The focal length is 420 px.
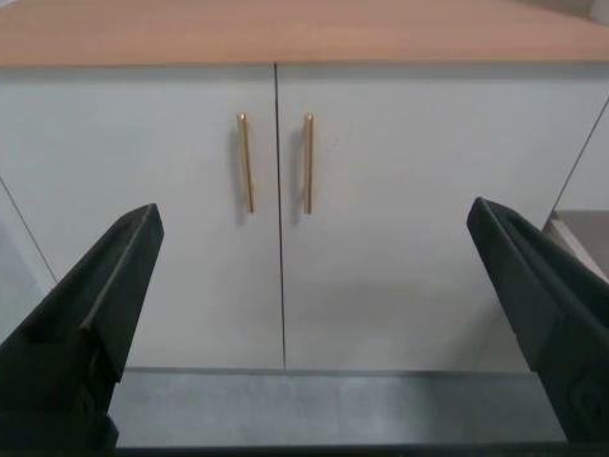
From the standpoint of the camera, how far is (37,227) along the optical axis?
56.4cm

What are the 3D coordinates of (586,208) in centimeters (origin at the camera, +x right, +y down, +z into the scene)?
(38.9, -2.7, 57.3)

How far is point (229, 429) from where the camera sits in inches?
32.51

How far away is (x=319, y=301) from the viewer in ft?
2.234

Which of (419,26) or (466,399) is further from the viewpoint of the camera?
(466,399)

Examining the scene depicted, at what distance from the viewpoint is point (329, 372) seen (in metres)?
0.918

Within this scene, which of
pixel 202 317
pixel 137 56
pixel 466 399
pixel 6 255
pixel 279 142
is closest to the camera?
pixel 137 56

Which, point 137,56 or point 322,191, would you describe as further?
point 322,191

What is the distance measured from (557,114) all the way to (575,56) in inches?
2.81

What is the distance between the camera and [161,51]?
0.413 metres

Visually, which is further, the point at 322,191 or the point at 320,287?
the point at 320,287

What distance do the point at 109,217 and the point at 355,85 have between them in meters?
0.373

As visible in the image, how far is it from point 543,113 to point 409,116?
0.156m

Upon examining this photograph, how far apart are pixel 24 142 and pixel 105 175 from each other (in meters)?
0.100

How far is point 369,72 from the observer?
0.438 metres

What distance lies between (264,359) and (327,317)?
0.579 ft

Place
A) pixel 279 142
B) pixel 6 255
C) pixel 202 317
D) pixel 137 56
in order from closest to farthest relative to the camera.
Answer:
pixel 137 56, pixel 279 142, pixel 6 255, pixel 202 317

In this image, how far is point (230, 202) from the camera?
54.4 centimetres

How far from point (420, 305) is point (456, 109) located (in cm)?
34.9

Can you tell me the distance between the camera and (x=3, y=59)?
0.415 m

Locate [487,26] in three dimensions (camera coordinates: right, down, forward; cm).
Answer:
(20.1, -22.2, 45.5)

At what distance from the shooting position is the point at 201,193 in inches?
21.00

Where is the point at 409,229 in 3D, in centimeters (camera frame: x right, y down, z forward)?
(14.7, 0.1, 58.5)
